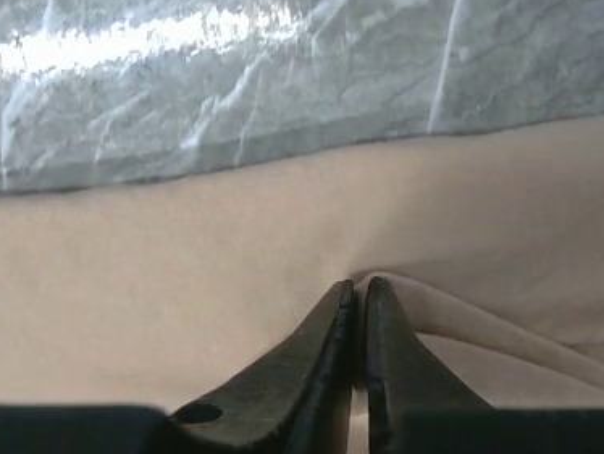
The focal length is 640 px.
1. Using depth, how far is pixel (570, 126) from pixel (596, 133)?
0.6 cm.
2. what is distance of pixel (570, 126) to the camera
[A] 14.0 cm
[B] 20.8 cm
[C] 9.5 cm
A
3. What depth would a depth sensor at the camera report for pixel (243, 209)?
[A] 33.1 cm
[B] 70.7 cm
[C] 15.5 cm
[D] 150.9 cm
C
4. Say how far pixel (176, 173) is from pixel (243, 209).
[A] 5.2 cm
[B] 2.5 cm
B
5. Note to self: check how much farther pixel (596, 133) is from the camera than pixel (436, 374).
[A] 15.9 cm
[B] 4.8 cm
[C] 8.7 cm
B
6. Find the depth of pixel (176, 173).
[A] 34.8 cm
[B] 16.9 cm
B
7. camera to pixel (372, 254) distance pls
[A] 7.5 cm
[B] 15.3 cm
B
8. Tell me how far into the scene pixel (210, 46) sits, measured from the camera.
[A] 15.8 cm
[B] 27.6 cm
A
